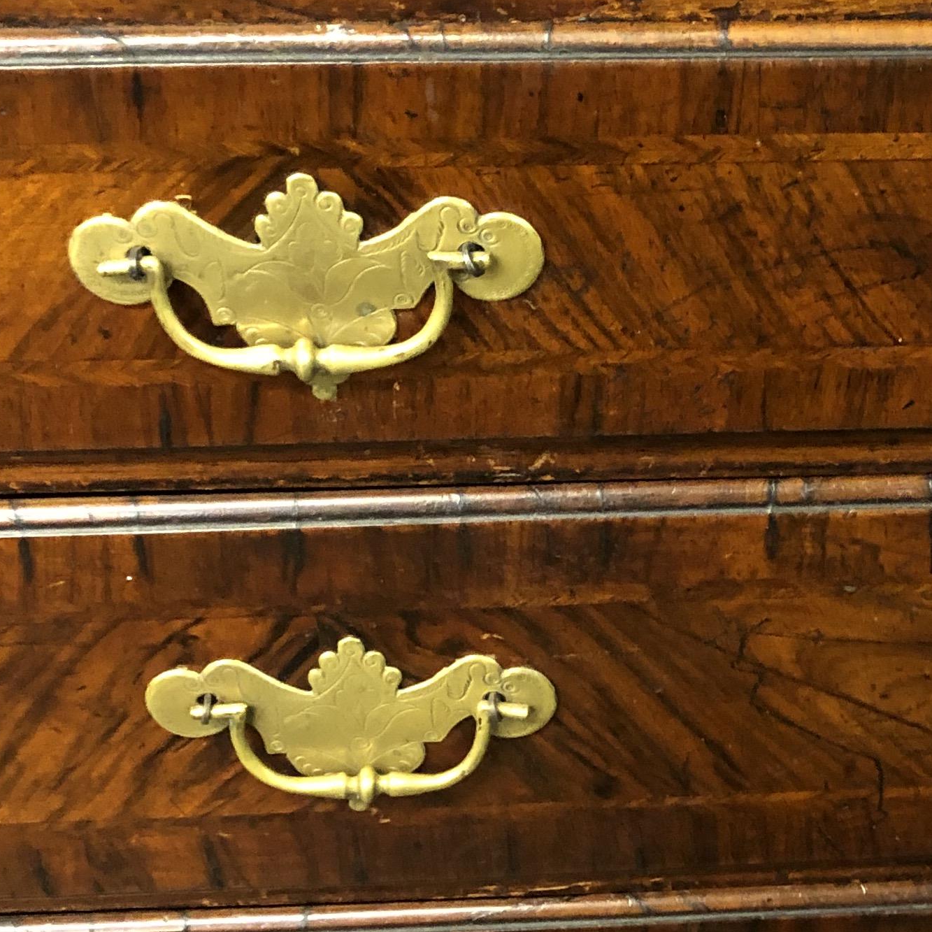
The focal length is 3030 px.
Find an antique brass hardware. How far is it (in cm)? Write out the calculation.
Position in the image: (307, 277)
Endpoints: (79, 277), (540, 273)
Size in pixels = sqrt((540 - 79)^2 + (277 - 273)^2) = 461 px
Real size ≈ 9.7 cm
Distance from the camera = focal length * real size / size in pixels = 3030 * 9.7 / 461 = 63.8 cm
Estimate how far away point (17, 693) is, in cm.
68.7
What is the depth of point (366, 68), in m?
0.622
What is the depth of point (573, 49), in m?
0.623
